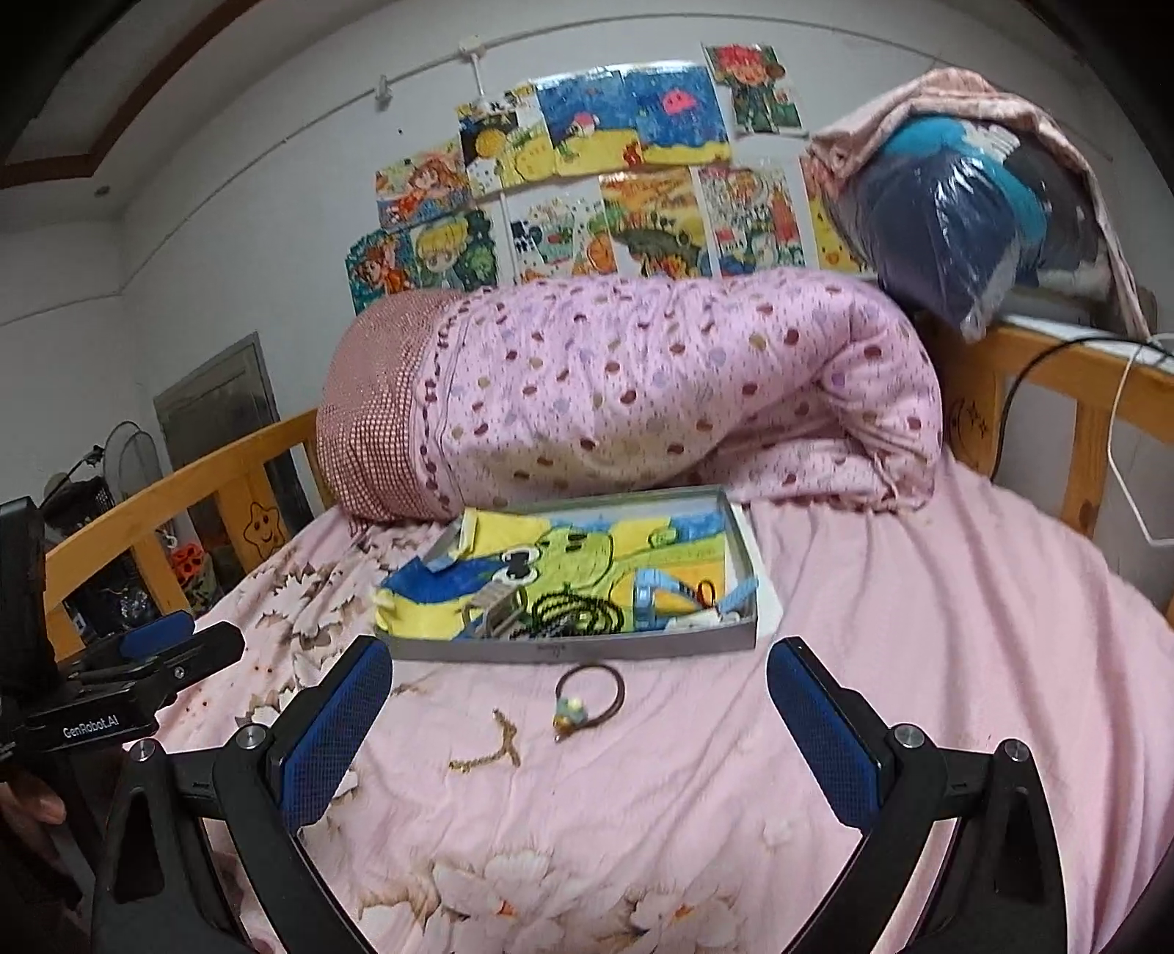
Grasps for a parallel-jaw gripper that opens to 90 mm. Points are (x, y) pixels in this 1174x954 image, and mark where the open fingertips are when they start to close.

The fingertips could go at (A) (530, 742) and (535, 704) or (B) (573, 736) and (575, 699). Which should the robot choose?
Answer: B

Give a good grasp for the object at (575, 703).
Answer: [[563, 754], [586, 686]]

